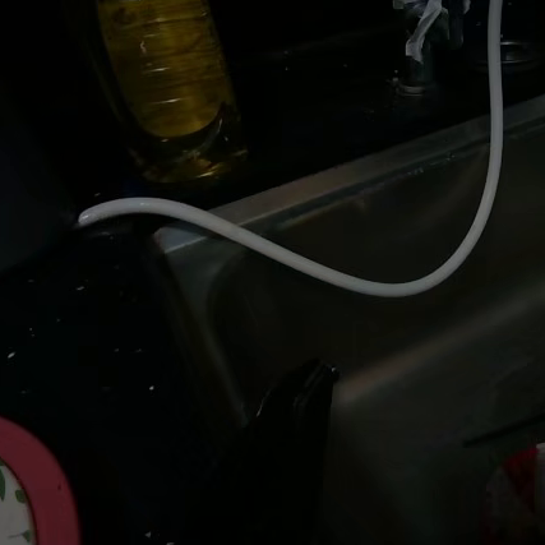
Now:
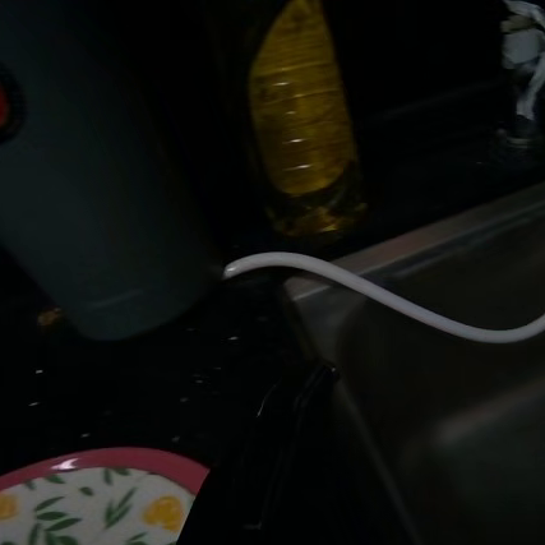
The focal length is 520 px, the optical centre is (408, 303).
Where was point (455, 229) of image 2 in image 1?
[344, 177]
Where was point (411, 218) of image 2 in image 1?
[296, 166]
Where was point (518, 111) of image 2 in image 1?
[407, 52]
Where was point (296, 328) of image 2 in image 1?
[161, 279]
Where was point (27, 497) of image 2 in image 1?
out of view
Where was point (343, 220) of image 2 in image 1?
[220, 166]
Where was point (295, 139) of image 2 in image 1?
[159, 71]
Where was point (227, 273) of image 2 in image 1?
[82, 221]
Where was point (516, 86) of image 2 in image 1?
[408, 30]
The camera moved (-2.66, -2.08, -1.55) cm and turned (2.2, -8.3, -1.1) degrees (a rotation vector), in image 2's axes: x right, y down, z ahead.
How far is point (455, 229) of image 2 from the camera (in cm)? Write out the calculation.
Match in image 1: (344, 177)
Lens distortion: small
With the camera's turn undone = (344, 177) rotated by (-2.2, 8.3, 1.1) degrees = (422, 198)
Disparity in x = 422 - 455 = -33 px
Pixels from centre = 422 - 408 = 14 px
Depth = (focal length × move right - pixels from centre × move ahead) / disparity = (520 × (-2.66) - 14 × (-1.55)) / (-33) = (-1383.2 - (-21.7)) / (-33) = -1361.5 / (-33) = 41.3 cm
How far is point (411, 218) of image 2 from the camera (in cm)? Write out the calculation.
Match in image 1: (296, 166)
Lens distortion: small
With the camera's turn undone = (296, 166) rotated by (-2.2, 8.3, 1.1) degrees = (376, 188)
Disparity in x = 376 - 411 = -35 px
Pixels from centre = 376 - 408 = -32 px
Depth = (focal length × move right - pixels from centre × move ahead) / disparity = (520 × (-2.66) - (-32) × (-1.55)) / (-35) = (-1383.2 - 49.6) / (-35) = -1432.8 / (-35) = 40.9 cm
